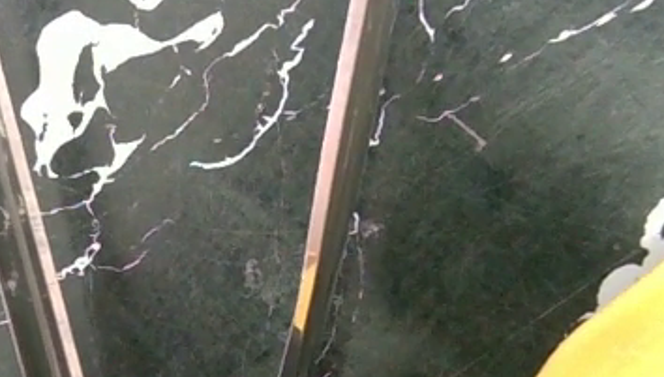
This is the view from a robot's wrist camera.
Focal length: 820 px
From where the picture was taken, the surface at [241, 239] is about 18.2 centimetres away.
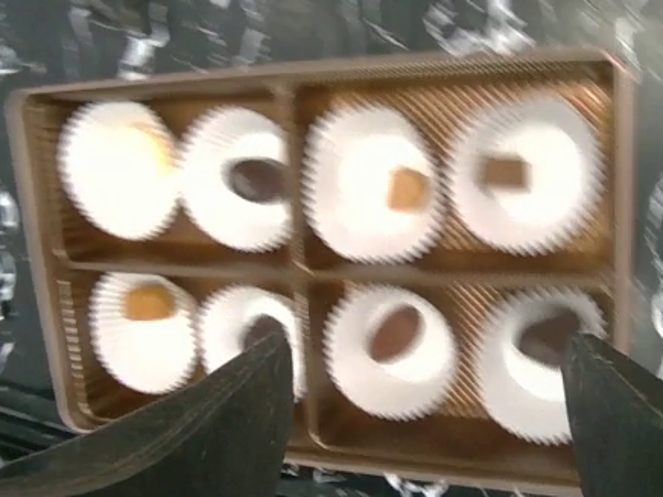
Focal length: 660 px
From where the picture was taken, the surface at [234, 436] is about 10.9 centimetres away.
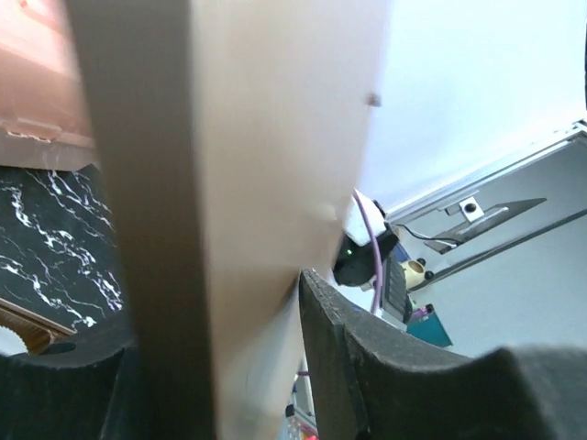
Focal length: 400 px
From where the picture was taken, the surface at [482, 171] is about 97.7 centimetres away.
